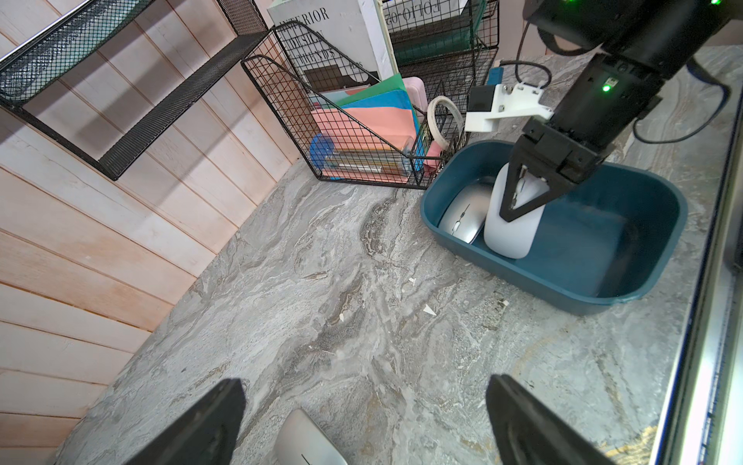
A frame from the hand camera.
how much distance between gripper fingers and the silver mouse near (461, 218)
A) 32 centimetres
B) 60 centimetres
A)
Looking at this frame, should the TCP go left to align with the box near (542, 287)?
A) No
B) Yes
A)
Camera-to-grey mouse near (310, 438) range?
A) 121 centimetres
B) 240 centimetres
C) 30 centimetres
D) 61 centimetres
C)
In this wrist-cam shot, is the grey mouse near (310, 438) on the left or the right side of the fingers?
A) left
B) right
A)
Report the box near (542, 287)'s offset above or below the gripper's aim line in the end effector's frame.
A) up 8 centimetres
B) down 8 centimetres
B)
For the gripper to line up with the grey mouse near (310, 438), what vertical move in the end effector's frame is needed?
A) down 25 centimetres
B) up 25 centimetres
A)
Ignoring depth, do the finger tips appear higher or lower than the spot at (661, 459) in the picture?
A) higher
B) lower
A)
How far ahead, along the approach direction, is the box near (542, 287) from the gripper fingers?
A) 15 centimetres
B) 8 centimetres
A)
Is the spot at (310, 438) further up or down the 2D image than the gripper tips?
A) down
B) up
A)
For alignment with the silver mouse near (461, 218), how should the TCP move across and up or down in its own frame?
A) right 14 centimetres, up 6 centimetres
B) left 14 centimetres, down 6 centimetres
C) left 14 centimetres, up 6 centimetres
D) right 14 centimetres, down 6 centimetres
D)
